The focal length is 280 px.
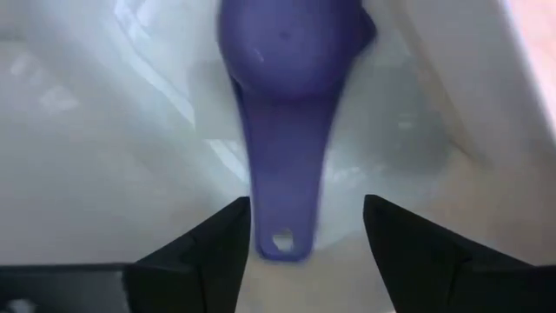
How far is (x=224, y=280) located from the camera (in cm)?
7.2

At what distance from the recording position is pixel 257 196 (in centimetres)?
13.9

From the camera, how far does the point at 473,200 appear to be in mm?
135

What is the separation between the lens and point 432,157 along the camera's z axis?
0.415 feet

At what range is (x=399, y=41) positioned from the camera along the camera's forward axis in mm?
107

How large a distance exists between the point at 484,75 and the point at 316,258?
118 mm

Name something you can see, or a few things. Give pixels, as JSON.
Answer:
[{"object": "dark blue measuring cup", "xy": [291, 52]}]

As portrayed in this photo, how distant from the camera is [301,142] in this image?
4.92 inches

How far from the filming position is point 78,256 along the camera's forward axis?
0.17 meters

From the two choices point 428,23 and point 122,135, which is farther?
point 122,135

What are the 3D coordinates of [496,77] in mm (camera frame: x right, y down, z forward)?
(85, -32, 110)

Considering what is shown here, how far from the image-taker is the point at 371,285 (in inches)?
6.47

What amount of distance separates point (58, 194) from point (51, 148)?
0.03 m

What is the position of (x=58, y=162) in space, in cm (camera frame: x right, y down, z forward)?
(-11.3, 0.2, 14.1)

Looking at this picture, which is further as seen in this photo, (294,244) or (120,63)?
(294,244)

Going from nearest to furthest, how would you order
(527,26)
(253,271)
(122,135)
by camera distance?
(527,26)
(122,135)
(253,271)

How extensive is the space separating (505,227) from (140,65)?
189 millimetres
